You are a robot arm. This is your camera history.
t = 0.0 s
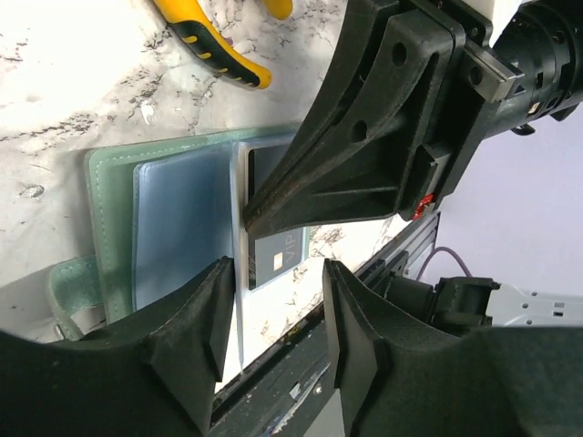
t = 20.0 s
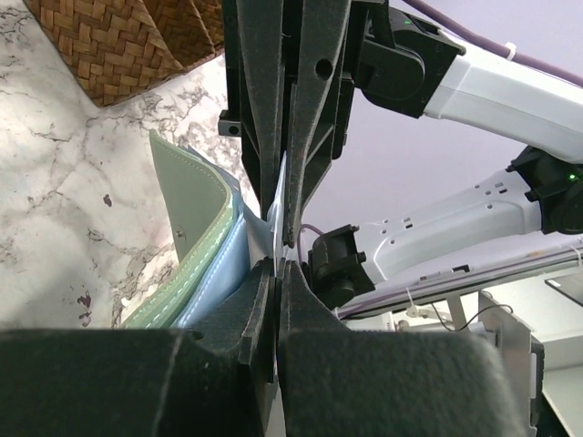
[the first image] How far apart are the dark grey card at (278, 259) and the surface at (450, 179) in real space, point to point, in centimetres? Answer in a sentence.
The real-world distance between the dark grey card at (278, 259) and the surface at (450, 179) is approximately 11.6 cm.
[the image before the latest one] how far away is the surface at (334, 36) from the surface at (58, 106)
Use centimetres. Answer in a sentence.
Between the surface at (58, 106) and the surface at (334, 36), the distance is 20.0 cm.
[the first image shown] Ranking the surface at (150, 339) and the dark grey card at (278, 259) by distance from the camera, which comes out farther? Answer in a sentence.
Ranking the surface at (150, 339) and the dark grey card at (278, 259) by depth, the farther comes out as the dark grey card at (278, 259).
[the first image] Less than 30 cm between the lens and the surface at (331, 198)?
yes
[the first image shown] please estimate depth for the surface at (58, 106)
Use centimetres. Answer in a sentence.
The camera depth at the surface at (58, 106) is 11.8 cm.
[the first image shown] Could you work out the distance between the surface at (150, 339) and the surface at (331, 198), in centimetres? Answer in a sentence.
The real-world distance between the surface at (150, 339) and the surface at (331, 198) is approximately 13.3 cm.
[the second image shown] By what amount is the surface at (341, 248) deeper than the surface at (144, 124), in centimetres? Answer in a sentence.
The distance from the camera to the surface at (341, 248) exceeds that to the surface at (144, 124) by 10.1 cm.
